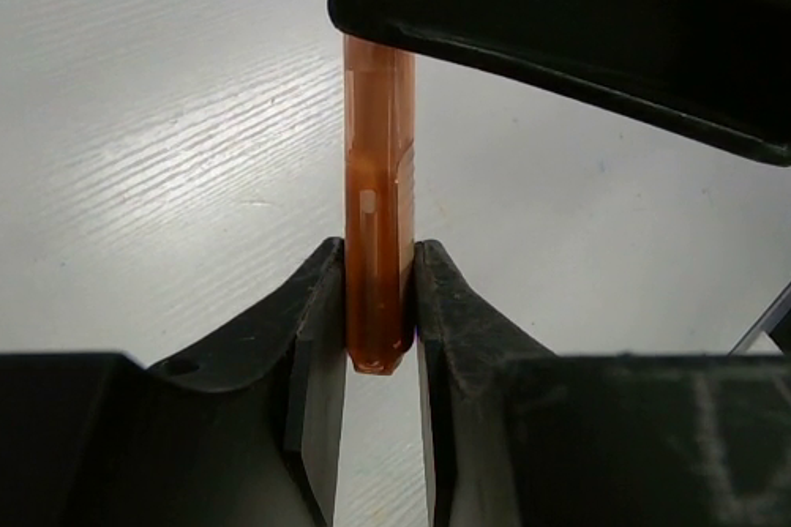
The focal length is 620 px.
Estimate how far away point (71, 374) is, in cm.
3.4
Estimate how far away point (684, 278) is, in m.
0.391
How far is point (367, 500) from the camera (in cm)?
27.9
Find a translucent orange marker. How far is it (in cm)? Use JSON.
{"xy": [379, 71], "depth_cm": 11.4}
